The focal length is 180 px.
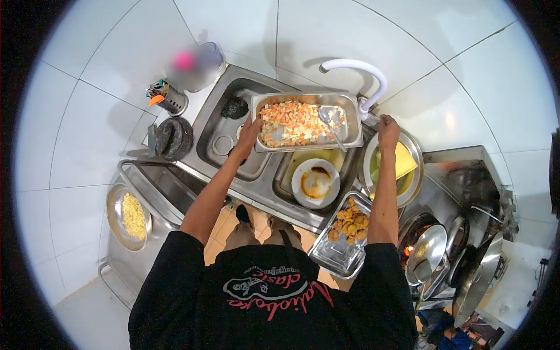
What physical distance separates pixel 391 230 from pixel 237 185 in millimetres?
578

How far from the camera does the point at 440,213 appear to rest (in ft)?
2.401

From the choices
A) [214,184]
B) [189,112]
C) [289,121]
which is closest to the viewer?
[214,184]

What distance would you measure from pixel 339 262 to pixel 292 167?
0.490 m

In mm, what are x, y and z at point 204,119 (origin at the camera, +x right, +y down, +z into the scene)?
(-369, -237, 680)

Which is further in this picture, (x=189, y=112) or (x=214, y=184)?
(x=189, y=112)

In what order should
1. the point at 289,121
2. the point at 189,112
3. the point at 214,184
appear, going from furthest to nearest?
the point at 189,112 → the point at 289,121 → the point at 214,184

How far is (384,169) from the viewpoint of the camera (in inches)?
16.16

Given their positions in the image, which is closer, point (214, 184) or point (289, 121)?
point (214, 184)

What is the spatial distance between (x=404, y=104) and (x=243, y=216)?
4.284 feet

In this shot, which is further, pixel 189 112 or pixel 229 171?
pixel 189 112

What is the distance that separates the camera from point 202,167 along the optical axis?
0.681m

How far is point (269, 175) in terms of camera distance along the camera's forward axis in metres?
0.713

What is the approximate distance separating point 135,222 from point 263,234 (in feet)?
3.257

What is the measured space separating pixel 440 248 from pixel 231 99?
1.329 m

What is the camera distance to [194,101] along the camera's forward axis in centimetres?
66.4

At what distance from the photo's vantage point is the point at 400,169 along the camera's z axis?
0.592 meters

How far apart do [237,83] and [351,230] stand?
861mm

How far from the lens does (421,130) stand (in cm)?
55.6

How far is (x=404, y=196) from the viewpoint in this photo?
0.595 metres

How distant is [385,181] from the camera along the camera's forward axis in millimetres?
390

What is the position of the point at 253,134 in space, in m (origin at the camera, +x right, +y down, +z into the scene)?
(-0.097, -0.105, 0.454)

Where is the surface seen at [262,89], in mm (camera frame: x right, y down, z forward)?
(-140, -424, 823)
